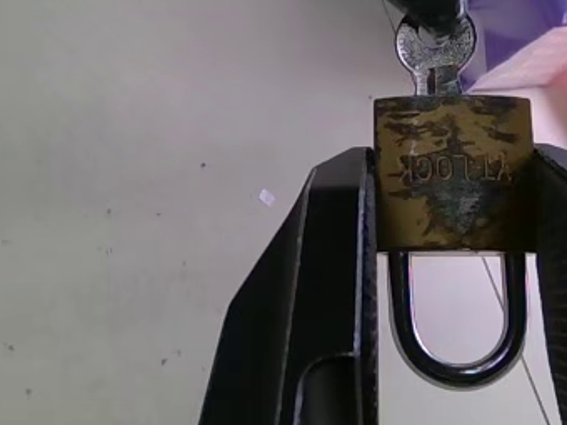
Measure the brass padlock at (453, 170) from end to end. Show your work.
Physical size ≈ 2.2 cm
Endpoints: (453, 95), (453, 249)
Size in the image = 249 - 95 = 154 px
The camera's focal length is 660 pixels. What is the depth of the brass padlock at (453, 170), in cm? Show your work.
Distance = focal length × physical size / size in the image = 660 × 2.2 / 154 = 9.4 cm
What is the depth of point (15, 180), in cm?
17.3
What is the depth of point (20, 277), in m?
0.162
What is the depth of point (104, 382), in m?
0.160
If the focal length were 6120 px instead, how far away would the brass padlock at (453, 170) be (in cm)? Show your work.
Distance = focal length × physical size / size in the image = 6120 × 2.2 / 154 = 87.4 cm
